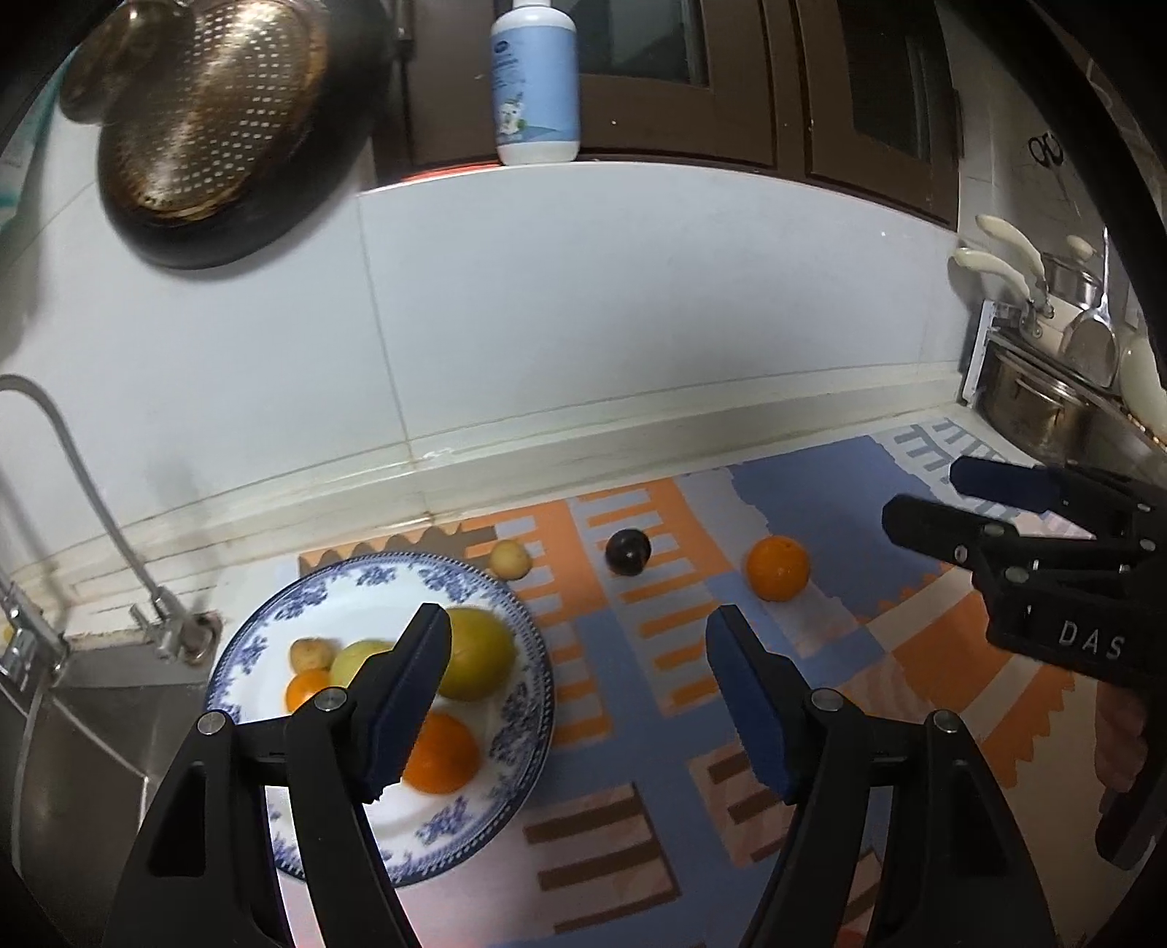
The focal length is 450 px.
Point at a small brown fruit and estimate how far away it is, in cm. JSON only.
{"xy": [311, 653], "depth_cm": 20.5}
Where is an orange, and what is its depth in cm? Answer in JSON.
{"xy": [777, 567], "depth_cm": 23.6}
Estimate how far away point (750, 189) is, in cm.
27.0
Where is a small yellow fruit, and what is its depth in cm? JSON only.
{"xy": [509, 560], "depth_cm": 27.0}
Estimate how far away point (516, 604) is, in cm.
24.8
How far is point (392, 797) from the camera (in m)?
0.162
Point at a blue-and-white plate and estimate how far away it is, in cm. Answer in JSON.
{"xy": [511, 774], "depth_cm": 16.7}
